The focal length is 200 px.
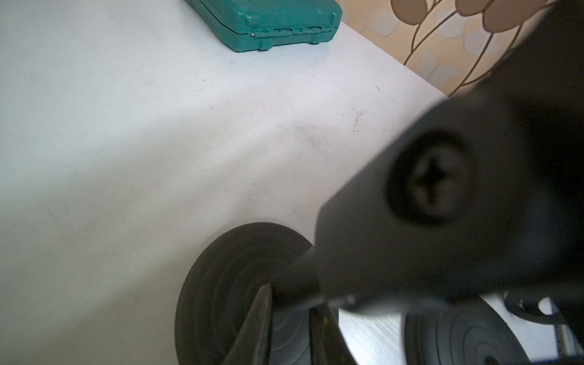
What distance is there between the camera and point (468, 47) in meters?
0.47

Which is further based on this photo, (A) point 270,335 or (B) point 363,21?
(B) point 363,21

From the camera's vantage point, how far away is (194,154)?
0.20m

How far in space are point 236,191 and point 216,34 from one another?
0.869 feet

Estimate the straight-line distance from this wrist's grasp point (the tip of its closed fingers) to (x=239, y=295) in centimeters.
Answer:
6.3

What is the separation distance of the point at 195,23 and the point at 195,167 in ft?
0.84

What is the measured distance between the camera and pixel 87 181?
15.9cm

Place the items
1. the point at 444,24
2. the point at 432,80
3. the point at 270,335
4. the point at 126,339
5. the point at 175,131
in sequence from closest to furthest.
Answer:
the point at 270,335 → the point at 126,339 → the point at 175,131 → the point at 444,24 → the point at 432,80

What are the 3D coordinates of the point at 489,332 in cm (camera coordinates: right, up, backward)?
(16.5, -11.7, -16.8)

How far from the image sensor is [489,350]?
0.16 meters

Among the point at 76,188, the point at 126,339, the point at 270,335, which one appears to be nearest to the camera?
the point at 270,335

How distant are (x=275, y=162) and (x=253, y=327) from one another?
0.553ft

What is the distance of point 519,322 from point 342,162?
23.5 centimetres

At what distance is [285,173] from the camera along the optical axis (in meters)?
0.22

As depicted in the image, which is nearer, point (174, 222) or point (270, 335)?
point (270, 335)

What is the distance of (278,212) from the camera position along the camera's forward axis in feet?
0.63

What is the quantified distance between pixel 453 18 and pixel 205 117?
584mm

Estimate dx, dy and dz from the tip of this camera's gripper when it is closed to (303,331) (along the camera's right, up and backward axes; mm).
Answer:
(4, 5, 29)

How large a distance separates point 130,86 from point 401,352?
0.35m

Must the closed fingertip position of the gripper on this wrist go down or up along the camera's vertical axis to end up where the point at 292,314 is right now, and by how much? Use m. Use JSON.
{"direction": "down", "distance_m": 0.035}

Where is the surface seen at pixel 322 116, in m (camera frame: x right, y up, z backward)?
(0.044, 0.088, -0.288)

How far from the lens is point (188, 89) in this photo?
0.24 metres

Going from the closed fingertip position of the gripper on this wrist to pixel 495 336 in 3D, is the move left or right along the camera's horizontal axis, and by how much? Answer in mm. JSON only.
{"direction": "right", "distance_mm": 169}

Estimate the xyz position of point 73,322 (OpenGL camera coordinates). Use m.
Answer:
(-0.127, -0.076, -0.118)

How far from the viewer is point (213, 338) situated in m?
0.13

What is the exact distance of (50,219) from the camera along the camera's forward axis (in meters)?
0.14

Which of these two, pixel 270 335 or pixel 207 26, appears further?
pixel 207 26
